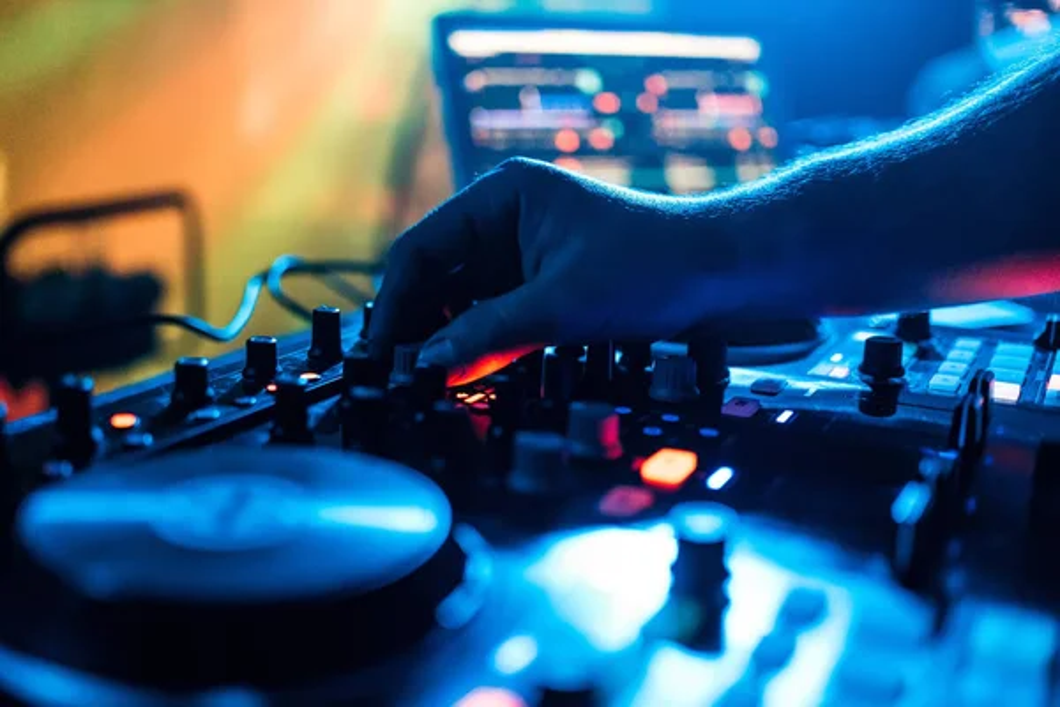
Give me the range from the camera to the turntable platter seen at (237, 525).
Roughly 52.9 centimeters.
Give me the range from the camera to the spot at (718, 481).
Roughly 63.0 centimeters.
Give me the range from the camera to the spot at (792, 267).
Roughly 74.5 centimeters.
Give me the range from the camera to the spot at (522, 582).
Roughly 54.8 centimeters.
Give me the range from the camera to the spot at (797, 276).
Roughly 74.5 centimeters.
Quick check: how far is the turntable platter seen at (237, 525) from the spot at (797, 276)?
Estimated: 32.7 centimeters.
